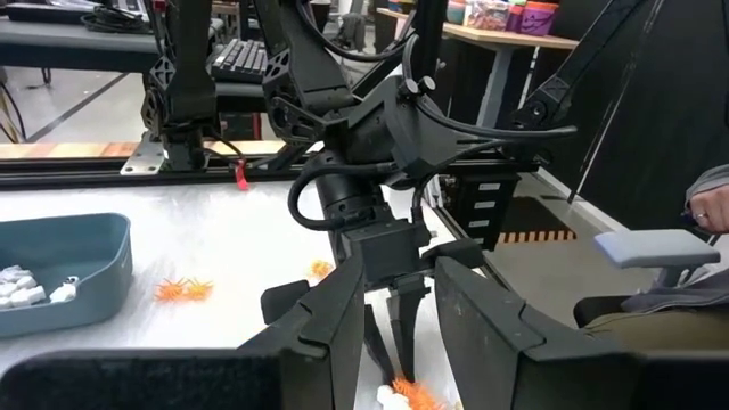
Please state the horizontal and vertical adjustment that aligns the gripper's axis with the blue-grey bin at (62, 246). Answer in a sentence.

The sideways and vertical offset from the gripper's axis to the blue-grey bin at (62, 246) is 31.7 cm left and 10.5 cm down.

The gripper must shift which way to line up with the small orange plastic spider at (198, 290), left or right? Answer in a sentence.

The small orange plastic spider at (198, 290) is positioned to the gripper's left.

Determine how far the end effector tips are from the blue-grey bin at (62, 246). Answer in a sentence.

The blue-grey bin sits 40.7 cm from the gripper's fingertips.

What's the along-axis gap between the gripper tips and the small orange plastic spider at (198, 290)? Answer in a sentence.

In the pointing direction, the distance still to close between the jaws and the small orange plastic spider at (198, 290) is 22.2 cm.

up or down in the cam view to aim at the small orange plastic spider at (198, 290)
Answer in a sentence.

For pointing at the small orange plastic spider at (198, 290), the required shift in the wrist image is down.

